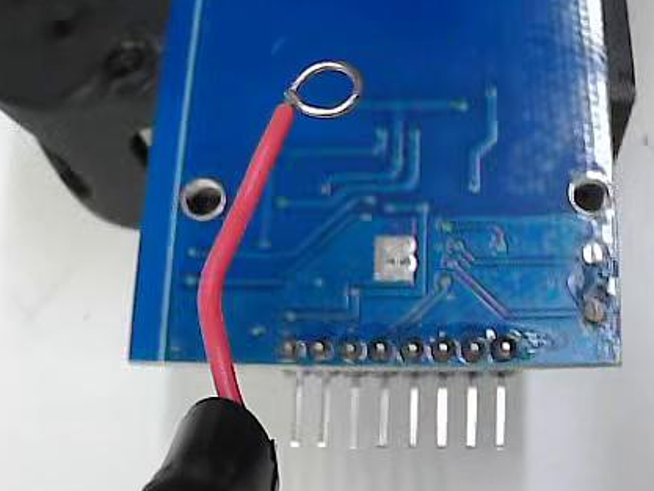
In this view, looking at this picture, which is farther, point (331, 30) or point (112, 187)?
point (112, 187)

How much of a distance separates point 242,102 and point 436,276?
51 mm

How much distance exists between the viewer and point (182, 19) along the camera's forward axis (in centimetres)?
21.6

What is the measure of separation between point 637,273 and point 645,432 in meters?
0.040

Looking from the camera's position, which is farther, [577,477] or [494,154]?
[577,477]

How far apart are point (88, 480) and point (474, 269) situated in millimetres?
127

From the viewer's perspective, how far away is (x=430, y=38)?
8.18 inches

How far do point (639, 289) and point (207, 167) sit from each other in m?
0.116

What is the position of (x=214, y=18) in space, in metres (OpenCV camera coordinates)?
(-0.023, -0.046, 0.215)

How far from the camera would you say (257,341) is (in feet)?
0.631

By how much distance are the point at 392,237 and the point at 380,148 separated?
1.8cm

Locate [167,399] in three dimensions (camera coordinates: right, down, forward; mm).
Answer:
(-40, 39, 269)

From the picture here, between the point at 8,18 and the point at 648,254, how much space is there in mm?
164

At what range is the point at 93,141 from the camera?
0.232 meters

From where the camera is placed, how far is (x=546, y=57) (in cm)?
20.3

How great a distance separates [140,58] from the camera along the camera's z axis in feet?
0.718

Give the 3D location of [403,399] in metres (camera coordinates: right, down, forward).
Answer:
(0.018, 0.037, 0.259)

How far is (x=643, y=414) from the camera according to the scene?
0.813 feet

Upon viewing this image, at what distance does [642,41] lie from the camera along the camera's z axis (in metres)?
0.282

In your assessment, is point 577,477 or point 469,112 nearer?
point 469,112

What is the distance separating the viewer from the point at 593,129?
197mm
